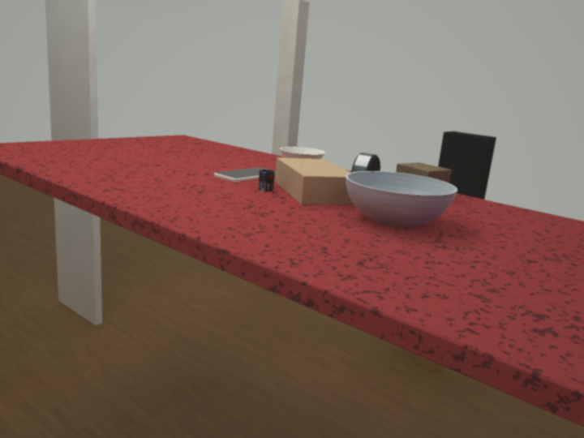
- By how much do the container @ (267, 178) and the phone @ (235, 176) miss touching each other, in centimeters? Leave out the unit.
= 6
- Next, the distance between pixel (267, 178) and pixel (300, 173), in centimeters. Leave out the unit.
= 9
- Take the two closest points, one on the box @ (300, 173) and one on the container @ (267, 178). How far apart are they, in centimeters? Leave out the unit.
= 2
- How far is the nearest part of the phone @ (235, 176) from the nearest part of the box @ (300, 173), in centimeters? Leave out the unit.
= 3
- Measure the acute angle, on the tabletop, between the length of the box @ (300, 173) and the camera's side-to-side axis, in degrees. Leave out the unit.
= 73
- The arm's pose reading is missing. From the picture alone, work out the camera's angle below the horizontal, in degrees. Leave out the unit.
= 16
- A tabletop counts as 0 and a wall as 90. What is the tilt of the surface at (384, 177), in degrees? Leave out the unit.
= 79
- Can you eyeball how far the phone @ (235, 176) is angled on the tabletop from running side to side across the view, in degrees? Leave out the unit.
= 49
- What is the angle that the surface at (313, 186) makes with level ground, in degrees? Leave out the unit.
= 90
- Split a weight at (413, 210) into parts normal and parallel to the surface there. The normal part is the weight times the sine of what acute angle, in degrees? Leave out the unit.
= 26
